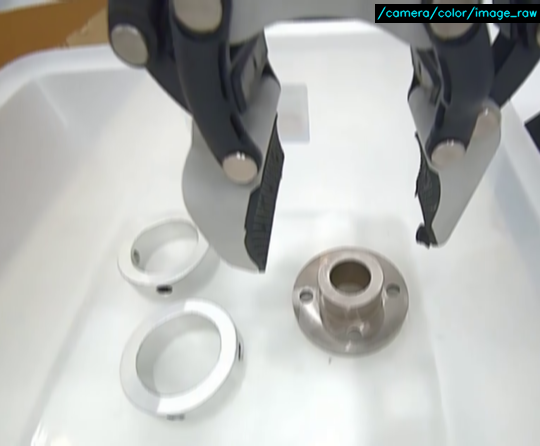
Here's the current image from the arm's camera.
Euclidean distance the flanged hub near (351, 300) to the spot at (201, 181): 8.4 cm
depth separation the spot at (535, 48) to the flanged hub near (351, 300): 8.0 cm
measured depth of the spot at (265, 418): 13.7 cm
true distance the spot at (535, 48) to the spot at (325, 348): 13.1 cm
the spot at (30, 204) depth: 23.8 cm
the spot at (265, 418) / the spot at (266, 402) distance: 0.6 cm
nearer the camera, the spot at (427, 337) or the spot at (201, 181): the spot at (201, 181)
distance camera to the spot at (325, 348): 15.0 cm
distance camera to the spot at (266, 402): 14.1 cm
